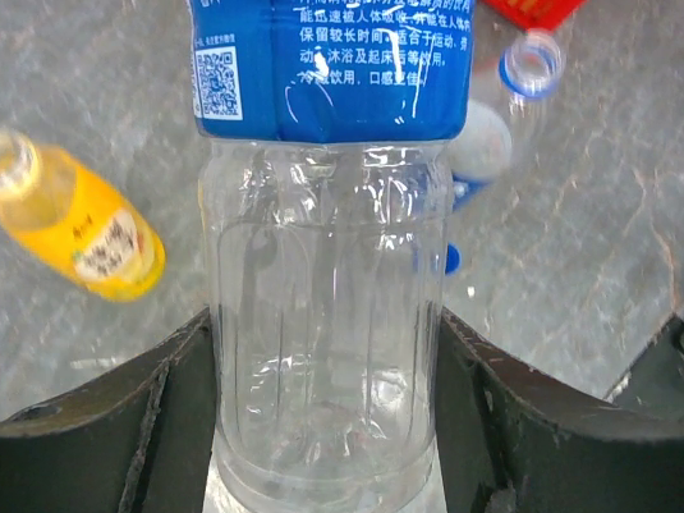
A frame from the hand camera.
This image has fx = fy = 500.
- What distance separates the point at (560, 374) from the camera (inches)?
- roughly 17.7in
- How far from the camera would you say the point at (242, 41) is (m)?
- roughly 0.093m
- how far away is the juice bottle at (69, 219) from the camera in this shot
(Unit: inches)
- roughly 10.2in
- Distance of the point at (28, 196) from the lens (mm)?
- roughly 228mm
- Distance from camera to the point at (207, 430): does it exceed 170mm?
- no
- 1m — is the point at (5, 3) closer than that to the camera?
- yes
